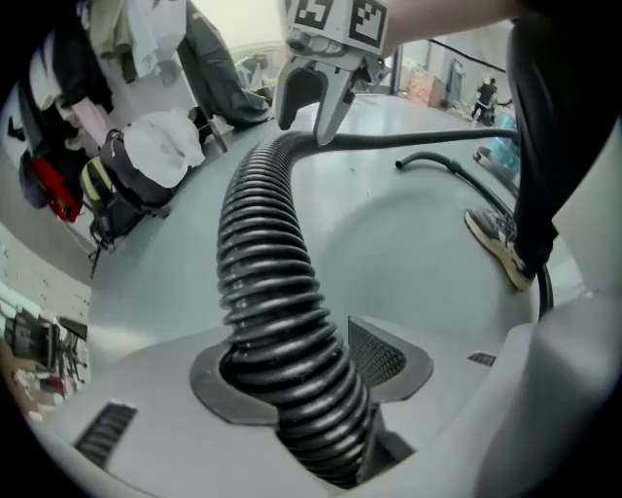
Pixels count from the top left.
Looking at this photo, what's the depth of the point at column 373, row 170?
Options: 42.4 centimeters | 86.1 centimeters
42.4 centimeters
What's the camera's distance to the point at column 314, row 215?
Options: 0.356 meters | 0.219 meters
0.356 meters
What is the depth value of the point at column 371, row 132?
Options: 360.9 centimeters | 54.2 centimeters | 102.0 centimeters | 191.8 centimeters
54.2 centimeters
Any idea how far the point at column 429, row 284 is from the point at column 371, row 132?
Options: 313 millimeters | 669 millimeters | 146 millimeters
669 millimeters
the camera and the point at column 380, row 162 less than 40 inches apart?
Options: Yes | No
Yes
